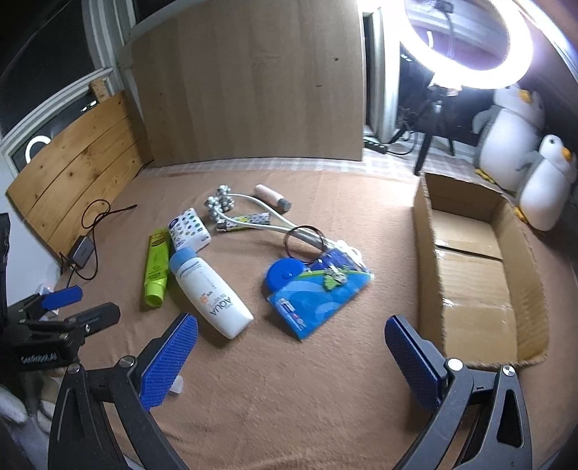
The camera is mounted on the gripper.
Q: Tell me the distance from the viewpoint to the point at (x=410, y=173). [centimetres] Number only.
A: 37.4
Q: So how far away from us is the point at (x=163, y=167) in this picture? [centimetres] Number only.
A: 52.9
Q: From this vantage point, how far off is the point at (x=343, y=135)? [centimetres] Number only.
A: 38.6
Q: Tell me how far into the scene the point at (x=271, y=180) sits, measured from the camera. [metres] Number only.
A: 0.398
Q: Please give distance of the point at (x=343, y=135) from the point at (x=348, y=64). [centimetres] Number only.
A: 14.9
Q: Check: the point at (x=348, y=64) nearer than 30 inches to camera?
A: Yep.
